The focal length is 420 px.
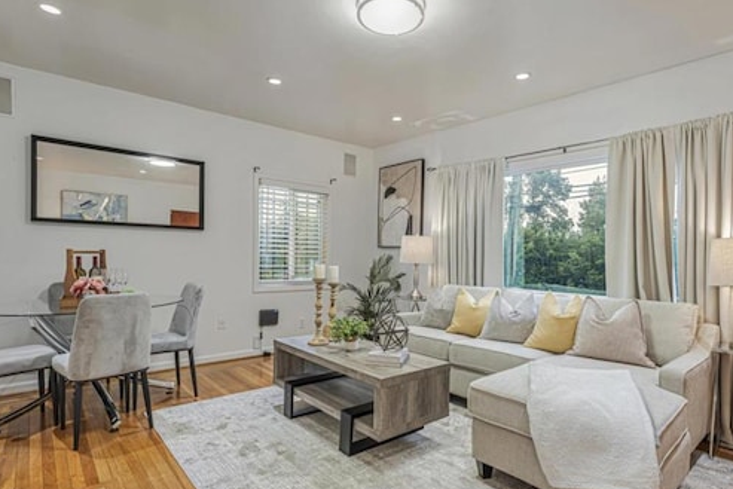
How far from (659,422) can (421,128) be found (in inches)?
156

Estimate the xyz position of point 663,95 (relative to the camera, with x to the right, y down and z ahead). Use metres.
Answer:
(2.34, -1.16, 3.22)

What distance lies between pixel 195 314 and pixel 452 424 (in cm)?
230

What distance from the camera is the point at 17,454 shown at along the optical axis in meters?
2.59

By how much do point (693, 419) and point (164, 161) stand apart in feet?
15.8

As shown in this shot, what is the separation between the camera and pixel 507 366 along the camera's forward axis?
307 centimetres

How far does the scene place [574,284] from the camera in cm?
383

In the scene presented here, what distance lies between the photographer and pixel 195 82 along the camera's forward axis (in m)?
3.87

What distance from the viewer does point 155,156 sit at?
433 cm

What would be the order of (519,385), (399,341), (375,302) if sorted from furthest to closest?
(375,302) → (399,341) → (519,385)

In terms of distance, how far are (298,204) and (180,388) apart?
2568mm

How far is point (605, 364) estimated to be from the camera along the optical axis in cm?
276

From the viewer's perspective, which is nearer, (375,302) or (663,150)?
(663,150)

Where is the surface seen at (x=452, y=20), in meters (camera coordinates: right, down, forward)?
(0.55, -1.41, 2.67)

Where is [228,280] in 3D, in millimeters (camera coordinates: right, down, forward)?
(-1539, 408, 4823)

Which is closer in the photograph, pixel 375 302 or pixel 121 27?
pixel 121 27

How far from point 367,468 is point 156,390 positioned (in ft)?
7.52

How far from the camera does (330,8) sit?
2597mm

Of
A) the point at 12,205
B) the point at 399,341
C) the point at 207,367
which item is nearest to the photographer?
the point at 399,341

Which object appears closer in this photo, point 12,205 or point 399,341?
point 399,341

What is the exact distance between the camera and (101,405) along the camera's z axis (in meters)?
3.38

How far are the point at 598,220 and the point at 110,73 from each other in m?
4.42

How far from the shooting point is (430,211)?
5.13 meters
